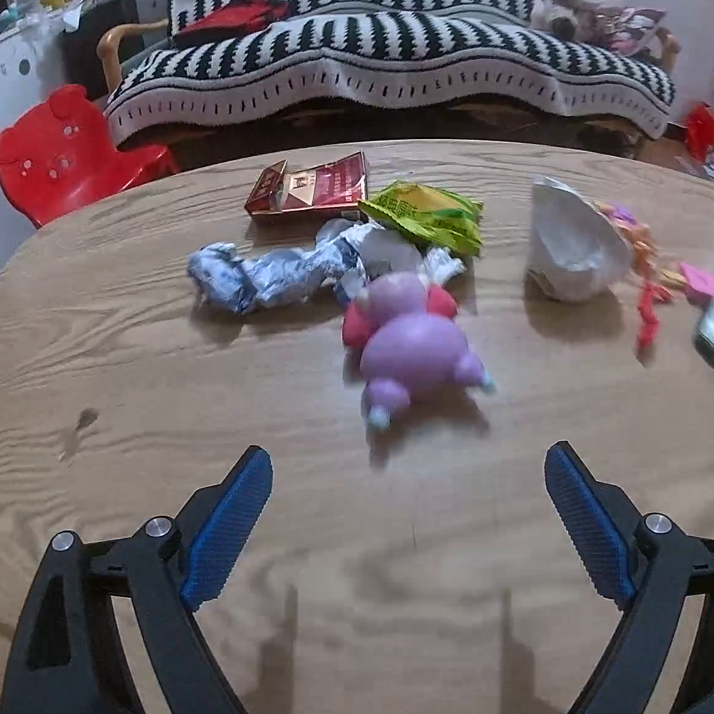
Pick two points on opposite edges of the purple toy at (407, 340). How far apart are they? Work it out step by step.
Real span: about 6.0 cm
Edges: (384, 276), (426, 392)
Span in the image = sqrt((426 - 384)^2 + (392 - 276)^2) = 123 px
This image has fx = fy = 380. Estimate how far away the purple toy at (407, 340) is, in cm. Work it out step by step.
Distance from the camera = focal length * real span / span in the image = 380 * 6.0 / 123 = 18.5 cm
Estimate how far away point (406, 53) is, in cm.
67.6
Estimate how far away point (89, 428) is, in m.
0.17
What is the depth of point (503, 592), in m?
0.14
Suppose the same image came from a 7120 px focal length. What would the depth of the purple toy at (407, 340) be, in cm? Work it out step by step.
Distance from the camera = focal length * real span / span in the image = 7120 * 6.0 / 123 = 347.3 cm
